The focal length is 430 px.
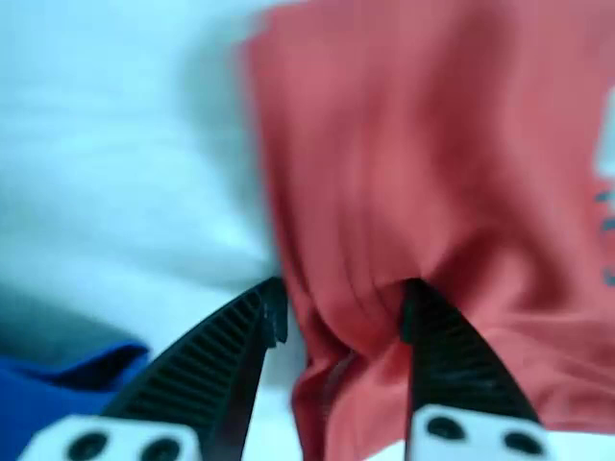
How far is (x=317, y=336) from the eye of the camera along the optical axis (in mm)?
141

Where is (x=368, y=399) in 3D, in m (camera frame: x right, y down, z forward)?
(0.021, 0.057, 0.147)

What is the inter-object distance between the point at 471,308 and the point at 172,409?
3.75 inches

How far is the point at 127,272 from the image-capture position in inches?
5.16

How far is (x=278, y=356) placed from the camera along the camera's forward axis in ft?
0.466

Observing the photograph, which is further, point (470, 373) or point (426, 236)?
point (426, 236)

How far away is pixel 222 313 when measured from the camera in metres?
0.110

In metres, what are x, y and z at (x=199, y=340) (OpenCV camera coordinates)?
(-0.025, 0.026, 0.101)

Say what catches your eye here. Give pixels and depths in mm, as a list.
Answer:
- red shirt (432,172): 126 mm

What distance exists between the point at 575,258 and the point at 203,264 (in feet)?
0.366

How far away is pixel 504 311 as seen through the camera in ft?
0.460

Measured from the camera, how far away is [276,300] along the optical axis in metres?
0.123

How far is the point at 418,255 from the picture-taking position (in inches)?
5.33

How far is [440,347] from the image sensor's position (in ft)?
0.327

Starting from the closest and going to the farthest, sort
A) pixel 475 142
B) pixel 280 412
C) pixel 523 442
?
pixel 523 442
pixel 475 142
pixel 280 412

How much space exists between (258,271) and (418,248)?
0.050 m

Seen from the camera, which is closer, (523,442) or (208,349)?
(523,442)

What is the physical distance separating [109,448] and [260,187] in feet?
0.238
